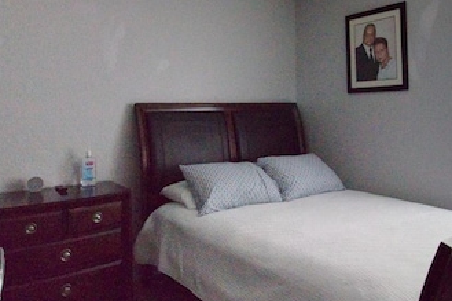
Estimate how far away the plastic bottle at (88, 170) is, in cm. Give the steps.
Edges: (87, 149), (87, 186)
Actual span ≈ 24.3 cm
Span in the image = 186 − 149 = 37 px
Focal length ≈ 410 px
Distance from the camera = focal length × actual span ÷ span in the image = 410 × 24.3 ÷ 37 = 269.3 cm
